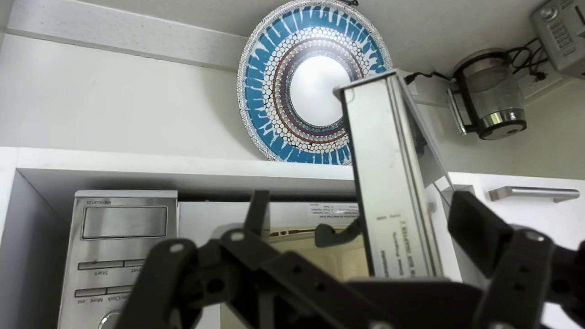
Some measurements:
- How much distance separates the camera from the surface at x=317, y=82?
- 80.5 centimeters
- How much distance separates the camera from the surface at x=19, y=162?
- 27.8 centimeters
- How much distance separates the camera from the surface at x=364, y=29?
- 82.1 centimeters
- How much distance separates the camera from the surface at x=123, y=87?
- 71.3 centimeters
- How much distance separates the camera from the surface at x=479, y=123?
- 98.8 centimeters
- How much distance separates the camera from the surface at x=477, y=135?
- 110.9 centimeters
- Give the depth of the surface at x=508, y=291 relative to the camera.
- 8.2 centimeters
